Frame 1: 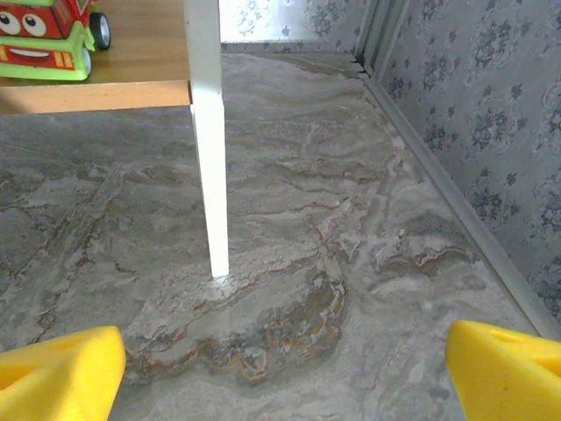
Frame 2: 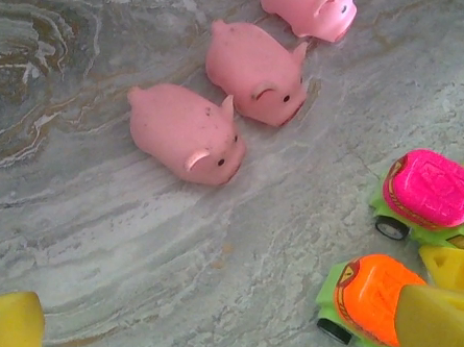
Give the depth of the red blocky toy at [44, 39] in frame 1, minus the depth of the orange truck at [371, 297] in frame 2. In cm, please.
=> -2.1 cm
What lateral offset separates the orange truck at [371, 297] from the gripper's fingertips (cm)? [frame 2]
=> Right by 5.0 cm
